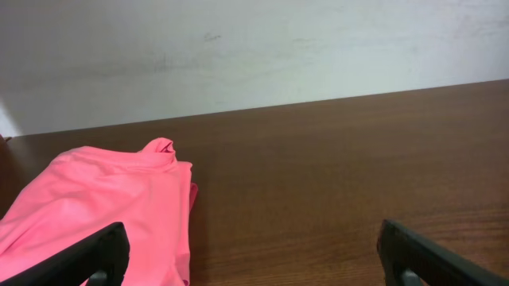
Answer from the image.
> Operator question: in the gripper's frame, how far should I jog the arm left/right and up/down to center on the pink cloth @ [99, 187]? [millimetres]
left 172mm, down 96mm
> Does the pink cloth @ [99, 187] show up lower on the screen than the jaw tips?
no
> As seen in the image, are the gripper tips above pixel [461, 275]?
yes
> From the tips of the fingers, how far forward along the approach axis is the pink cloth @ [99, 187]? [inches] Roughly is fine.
6in
